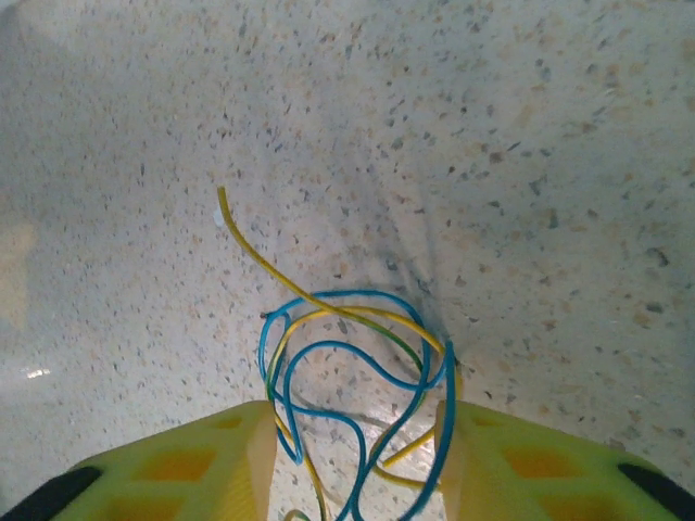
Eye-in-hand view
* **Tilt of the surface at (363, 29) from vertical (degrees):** 90
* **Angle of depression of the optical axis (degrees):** 54
